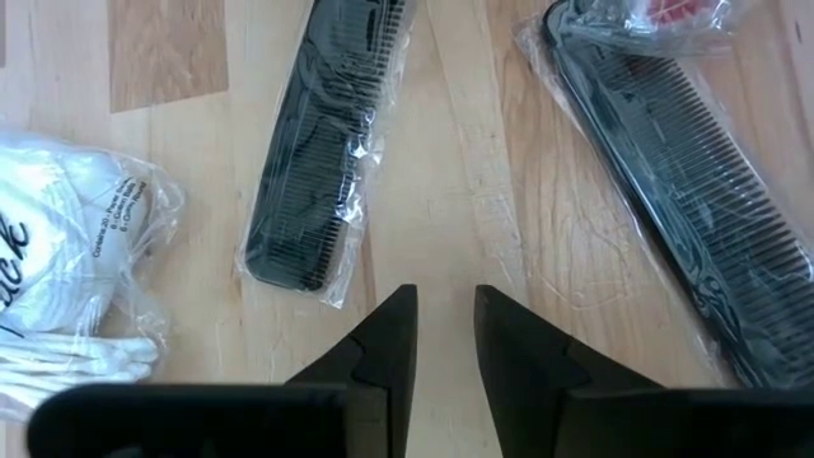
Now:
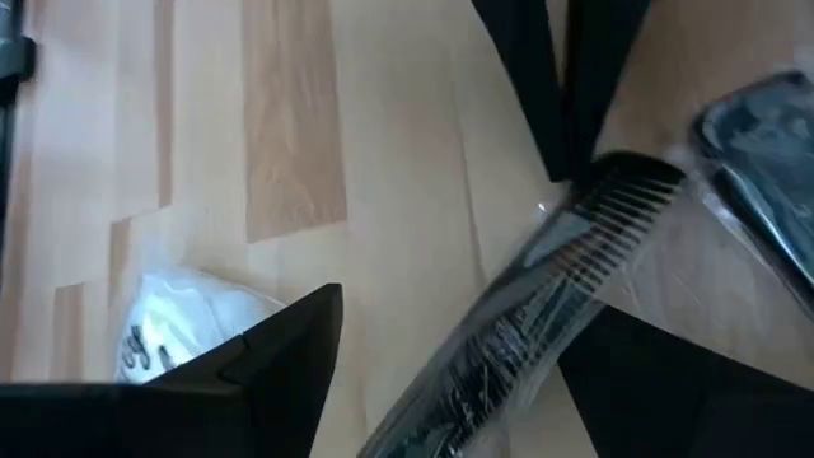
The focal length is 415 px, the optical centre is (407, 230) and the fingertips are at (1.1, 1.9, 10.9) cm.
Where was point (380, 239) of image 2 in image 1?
[263, 111]
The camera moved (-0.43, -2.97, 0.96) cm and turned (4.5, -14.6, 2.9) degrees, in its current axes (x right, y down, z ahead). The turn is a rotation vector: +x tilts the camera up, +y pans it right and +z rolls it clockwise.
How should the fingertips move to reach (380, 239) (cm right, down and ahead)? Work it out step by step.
Match in image 1: (263, 111)
Lens distortion: small
Corrected for the turn = (263, 111) rotated by (-4.5, 14.6, -2.9) degrees = (371, 155)
Shift in y = 155 - 239 = -84 px
Pixels from centre = 155 - 230 = -75 px
Depth = (focal length · move down - pixels from centre · move ahead) / shift = (415 · (-2.97) - (-75) · 0.96) / (-84) = (-1232.55 - (-72)) / (-84) = -1160.55 / (-84) = 13.8 cm
Right of the camera = (x - centre x) · depth / focal length = (380 - 407) · 13.8 / 415 = -0.9 cm
Down from the camera = (y - centre y) · depth / focal length = (239 - 230) · 13.8 / 415 = 0.3 cm
From the fingertips = (right, down, depth) - fingertips = (-0.9, 0.3, 13.8) - (1.1, 1.9, 10.9) = (-2.0, -1.6, 2.9) cm
Between the fingers? no
